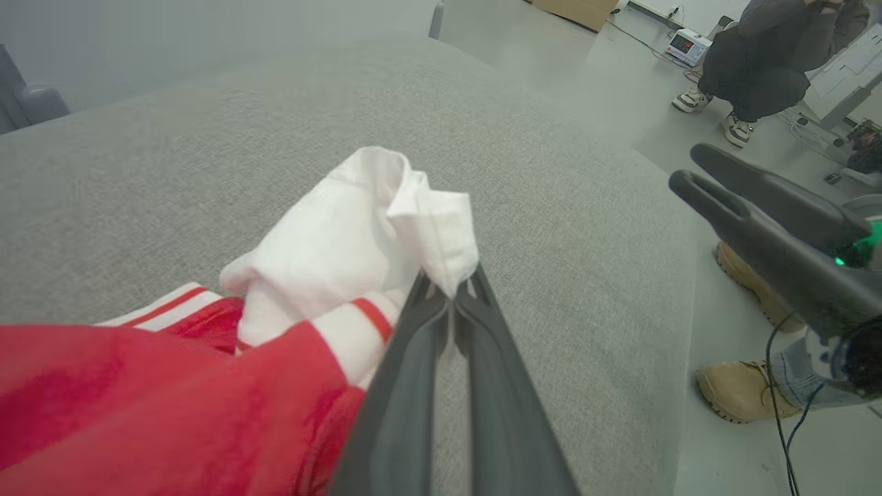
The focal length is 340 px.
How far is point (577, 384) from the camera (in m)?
0.200
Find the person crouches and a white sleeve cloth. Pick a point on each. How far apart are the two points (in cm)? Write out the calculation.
Person crouches: at (764, 63), depth ~ 146.1 cm
White sleeve cloth: at (357, 233), depth ~ 13.1 cm
Difference across the image ~ 170.8 cm
Depth difference = 146.1 - 13.1 = 133.0 cm
Total distance = sqrt(difference across the image**2 + depth difference**2) = sqrt(170.8**2 + 133.0**2) = 216.5 cm
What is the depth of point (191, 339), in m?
0.139
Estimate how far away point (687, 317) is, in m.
0.281
